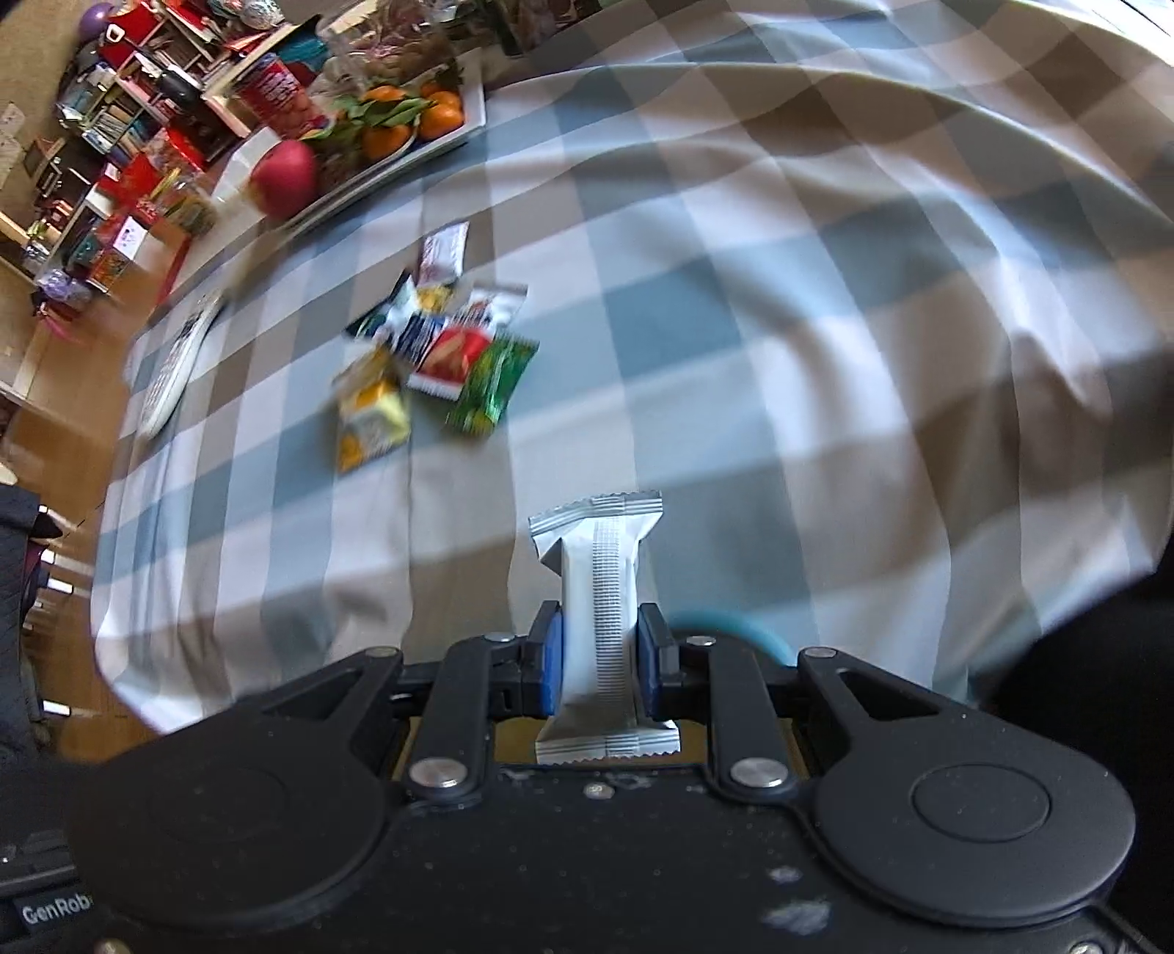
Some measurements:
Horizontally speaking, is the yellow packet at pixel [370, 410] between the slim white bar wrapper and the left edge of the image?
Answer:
yes
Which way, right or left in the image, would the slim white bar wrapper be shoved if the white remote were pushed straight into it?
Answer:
right
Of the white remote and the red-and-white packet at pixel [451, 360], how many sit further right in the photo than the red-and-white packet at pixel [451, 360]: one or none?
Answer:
none
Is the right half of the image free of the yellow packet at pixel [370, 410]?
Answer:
yes
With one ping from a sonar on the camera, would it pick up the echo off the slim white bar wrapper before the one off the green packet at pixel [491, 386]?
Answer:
yes
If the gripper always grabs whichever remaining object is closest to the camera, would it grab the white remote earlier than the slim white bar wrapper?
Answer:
no
